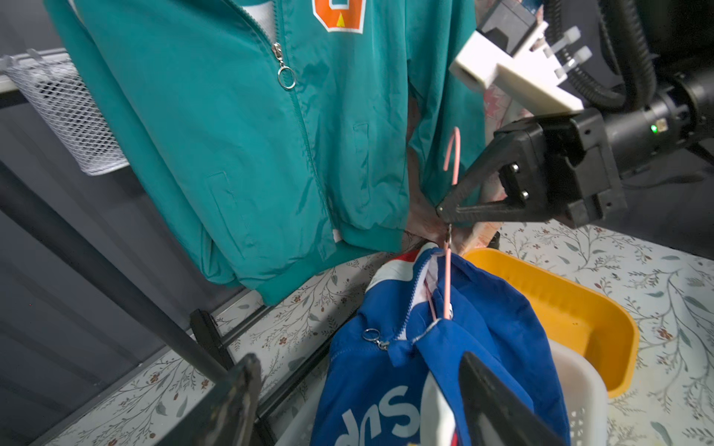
The fingertips would come level with the white perforated plastic basket seen at (85, 143) after a forward move of 220 mm.
Relative to the gripper, the white perforated plastic basket seen at (85, 143) is on the left.
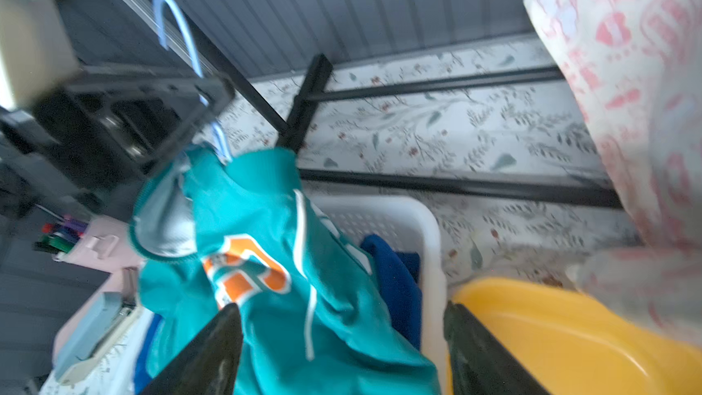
The fingertips would come level with the perforated white basket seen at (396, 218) after a forward move of 156 mm.
Relative to the gripper, the perforated white basket is on the right.
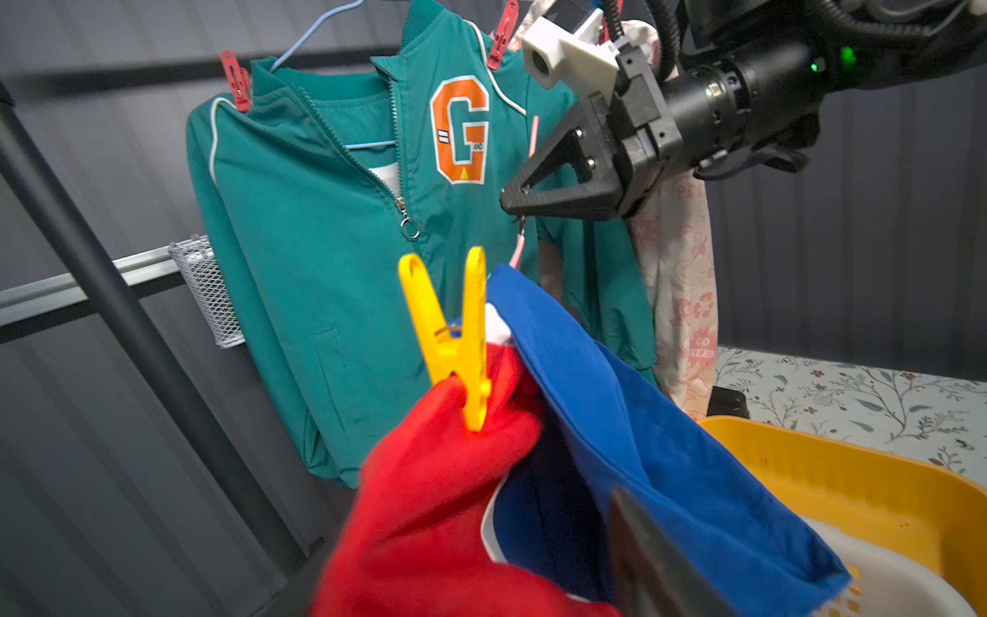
The fingertips would come level with the yellow clothespin after a forward move of 38 mm.
Relative to the gripper, the white perforated plastic basket seen at (193, 255) is on the left.
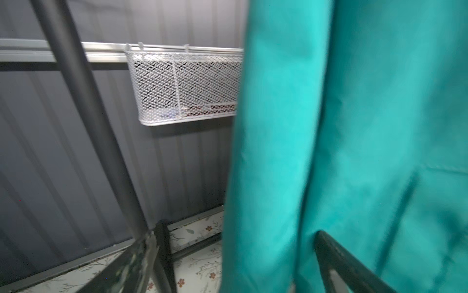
The fingertips would come level with the teal jacket after a forward move of 5 mm.
Relative to the gripper, the teal jacket is on the right.
